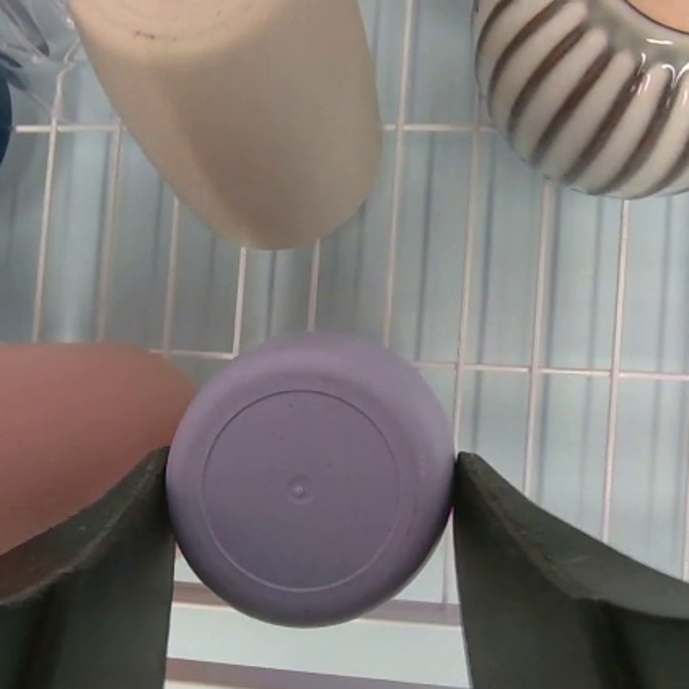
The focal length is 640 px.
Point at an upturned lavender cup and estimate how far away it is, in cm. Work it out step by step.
Pixel: (310, 478)
Opposite edges: (309, 334), (309, 626)
Size in pixels = 626 - 334 = 292 px
Real size: about 5.7 cm
Distance from the camera = focal length * real size / size in pixels = 640 * 5.7 / 292 = 12.5 cm
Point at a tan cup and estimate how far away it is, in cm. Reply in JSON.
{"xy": [245, 106], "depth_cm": 13.9}
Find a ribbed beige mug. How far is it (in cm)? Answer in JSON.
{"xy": [652, 82], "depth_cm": 14.6}
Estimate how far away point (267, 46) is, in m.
0.13
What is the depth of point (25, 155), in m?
0.28
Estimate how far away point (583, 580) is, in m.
0.08
